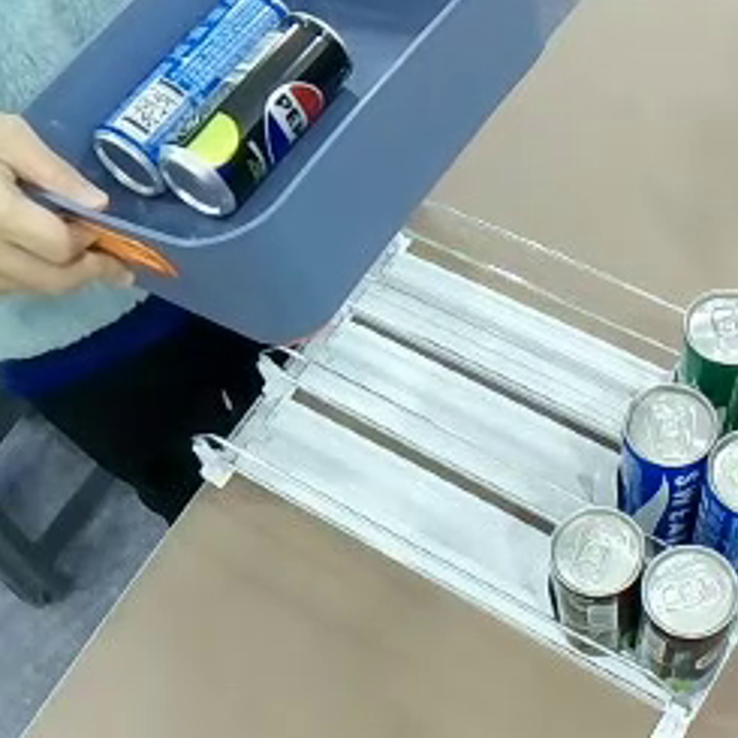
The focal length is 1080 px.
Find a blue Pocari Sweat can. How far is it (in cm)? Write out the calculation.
Position in the image: (670, 429)
Edge pixels: (621, 452), (703, 471)
Span in pixels = √((703 - 621)² + (471 - 452)²) = 84 px
Physical span ≈ 4.6 cm
Distance from the camera = focal length × physical span / span in pixels = 1080 × 4.6 / 84 = 59.1 cm
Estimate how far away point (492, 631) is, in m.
0.69
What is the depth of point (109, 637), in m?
0.73
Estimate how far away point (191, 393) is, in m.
0.96
